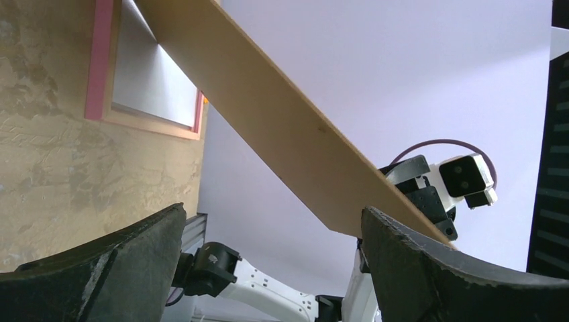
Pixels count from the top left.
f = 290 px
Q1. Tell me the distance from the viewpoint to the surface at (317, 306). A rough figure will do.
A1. 0.57m

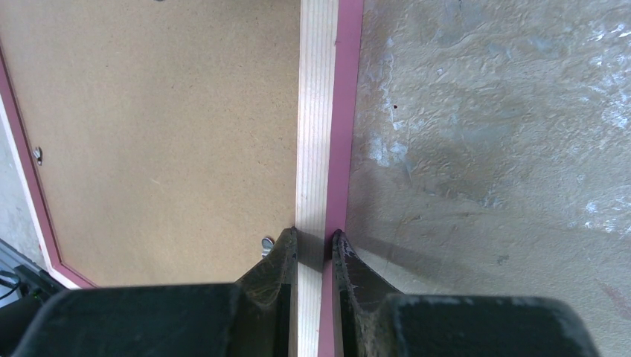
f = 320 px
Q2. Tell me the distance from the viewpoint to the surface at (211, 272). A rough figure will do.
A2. 0.21m

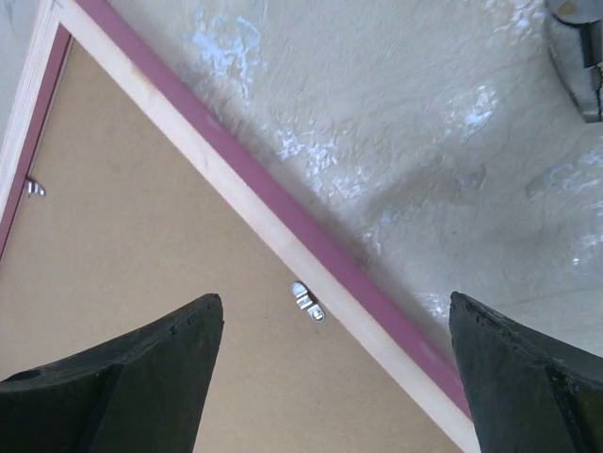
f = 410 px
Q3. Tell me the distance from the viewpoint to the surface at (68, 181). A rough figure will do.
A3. 0.28m

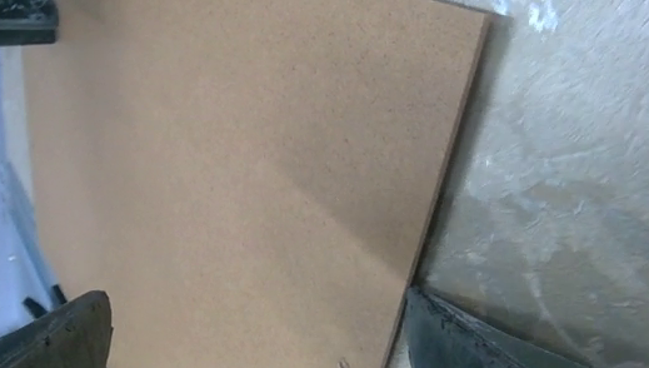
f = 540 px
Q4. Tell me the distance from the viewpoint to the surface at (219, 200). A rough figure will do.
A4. 0.22m

